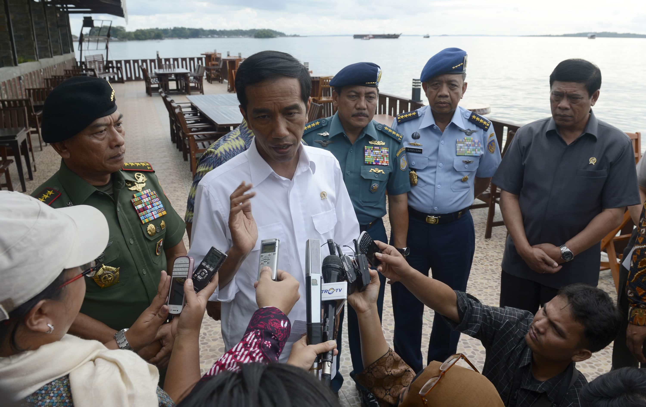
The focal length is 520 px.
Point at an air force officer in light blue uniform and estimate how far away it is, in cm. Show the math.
Pixel: (440, 198)
Endpoints: (417, 371), (456, 48)
Size in pixels = sqrt((456 - 417)**2 + (371 - 48)**2) = 325 px
Physical size ~ 140.2 cm
Depth = focal length * physical size / size in pixels = 520 * 140.2 / 325 = 224.3 cm
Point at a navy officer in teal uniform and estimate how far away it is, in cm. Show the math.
Pixel: (365, 170)
Endpoints: (360, 62), (365, 403)
Size in pixels = sqrt((365 - 360)**2 + (403 - 62)**2) = 341 px
Physical size ~ 142.1 cm
Depth = focal length * physical size / size in pixels = 520 * 142.1 / 341 = 216.7 cm
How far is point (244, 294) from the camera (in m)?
1.443
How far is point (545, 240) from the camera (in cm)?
204.8
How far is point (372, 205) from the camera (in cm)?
214.6
